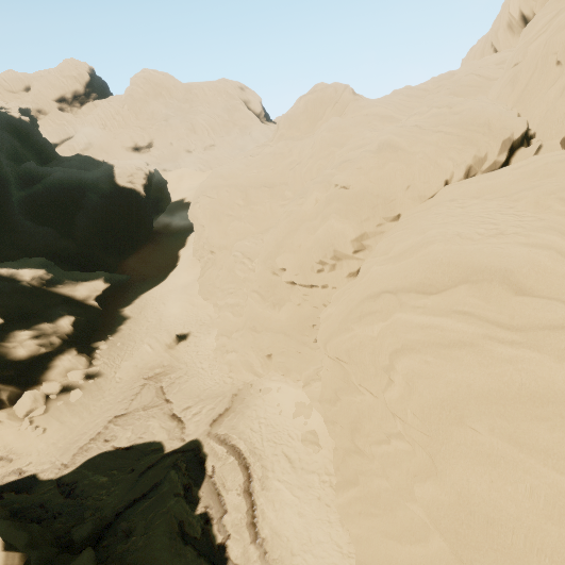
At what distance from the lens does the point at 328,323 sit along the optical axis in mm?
12670

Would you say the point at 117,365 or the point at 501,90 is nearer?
the point at 501,90

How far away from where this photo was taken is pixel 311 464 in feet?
51.1

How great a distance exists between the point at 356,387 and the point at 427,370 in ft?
14.7

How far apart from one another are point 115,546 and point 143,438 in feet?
18.0

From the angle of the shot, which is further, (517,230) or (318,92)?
(318,92)

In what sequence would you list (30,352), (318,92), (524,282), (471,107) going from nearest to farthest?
(524,282) < (471,107) < (30,352) < (318,92)

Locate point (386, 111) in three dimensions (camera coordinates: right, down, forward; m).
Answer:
(6.76, -11.05, 21.43)

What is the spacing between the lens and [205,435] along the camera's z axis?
18.4 metres

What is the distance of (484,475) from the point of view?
7.27 m

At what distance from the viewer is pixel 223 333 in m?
25.5

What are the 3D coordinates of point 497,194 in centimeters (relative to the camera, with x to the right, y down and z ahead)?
(729, -300, 1116)

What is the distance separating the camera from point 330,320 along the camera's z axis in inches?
496

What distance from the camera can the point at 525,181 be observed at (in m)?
10.8

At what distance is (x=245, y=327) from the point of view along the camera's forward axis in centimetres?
2314

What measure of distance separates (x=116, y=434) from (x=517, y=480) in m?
19.9

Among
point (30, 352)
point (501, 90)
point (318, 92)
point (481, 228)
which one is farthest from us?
point (318, 92)

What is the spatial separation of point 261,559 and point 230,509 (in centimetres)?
242

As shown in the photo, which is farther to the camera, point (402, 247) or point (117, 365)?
point (117, 365)

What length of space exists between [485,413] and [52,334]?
2933cm

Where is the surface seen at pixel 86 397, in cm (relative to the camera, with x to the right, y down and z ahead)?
(-1282, 754, 2314)

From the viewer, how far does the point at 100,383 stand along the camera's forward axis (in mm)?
24499

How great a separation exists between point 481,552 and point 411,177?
1243 centimetres
